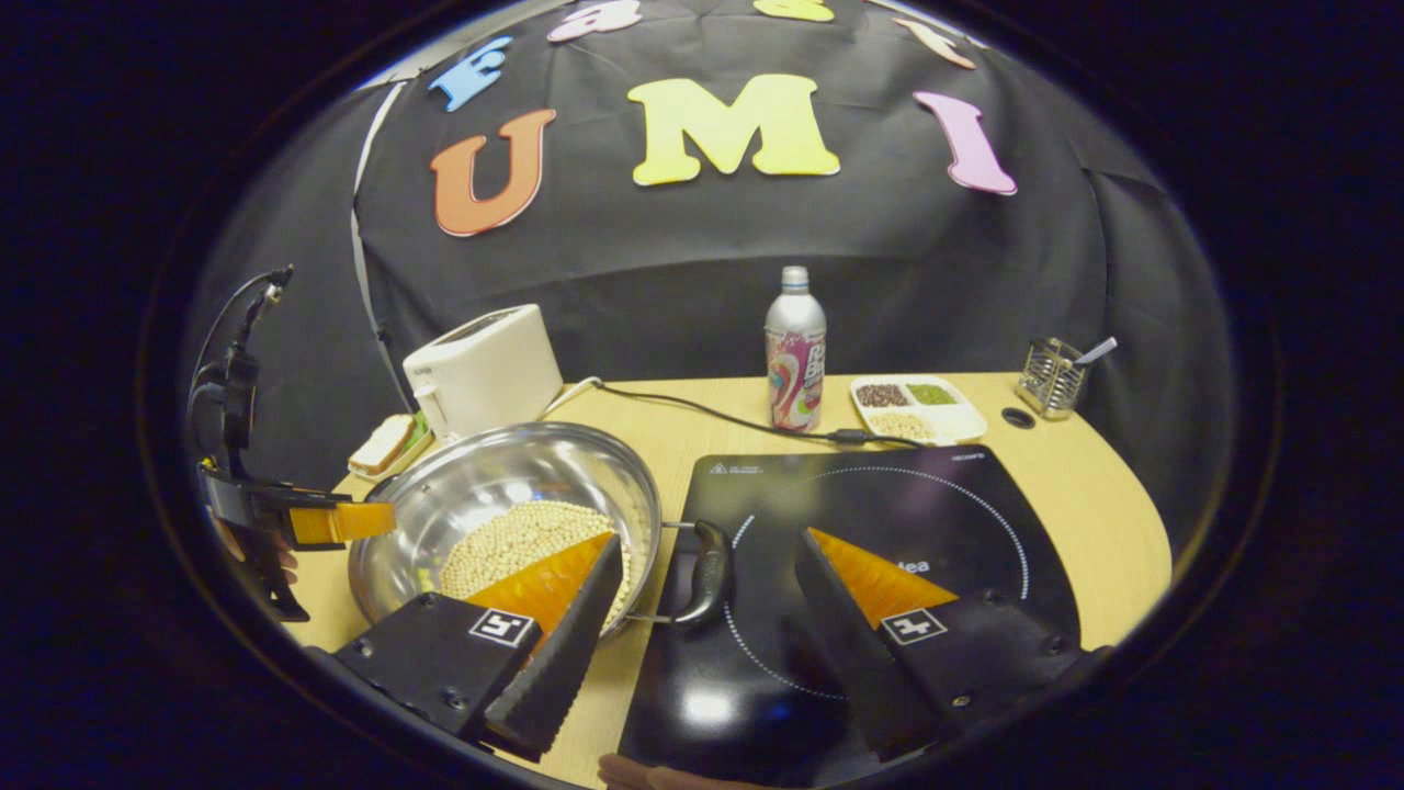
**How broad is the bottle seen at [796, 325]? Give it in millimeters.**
Somewhere near 60 millimeters.

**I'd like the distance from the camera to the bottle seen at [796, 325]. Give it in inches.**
About 13.0 inches from the camera.

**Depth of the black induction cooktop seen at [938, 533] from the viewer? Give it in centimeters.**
That's 18.1 centimeters.

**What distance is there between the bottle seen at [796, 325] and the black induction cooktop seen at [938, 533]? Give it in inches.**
I get 9.7 inches.

